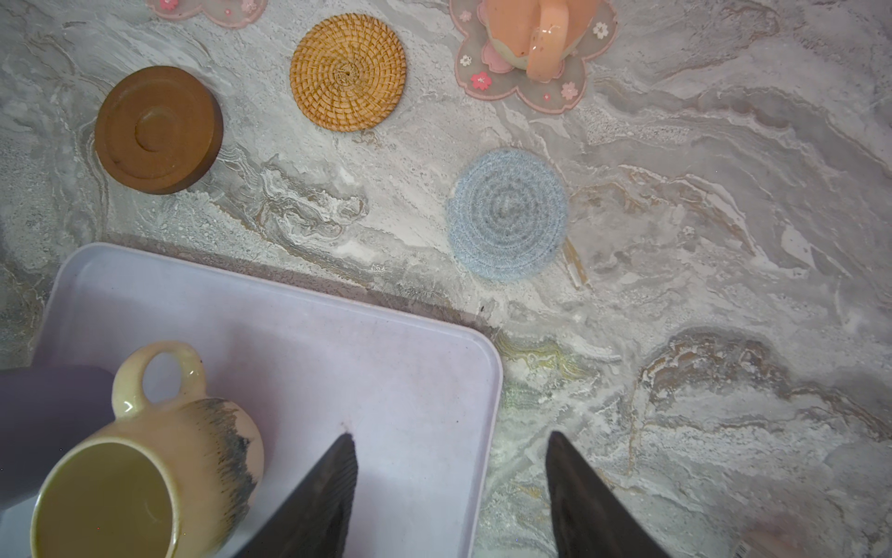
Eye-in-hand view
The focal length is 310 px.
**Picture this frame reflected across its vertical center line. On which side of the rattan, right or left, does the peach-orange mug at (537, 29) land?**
left

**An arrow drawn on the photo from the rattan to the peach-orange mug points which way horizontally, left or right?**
right

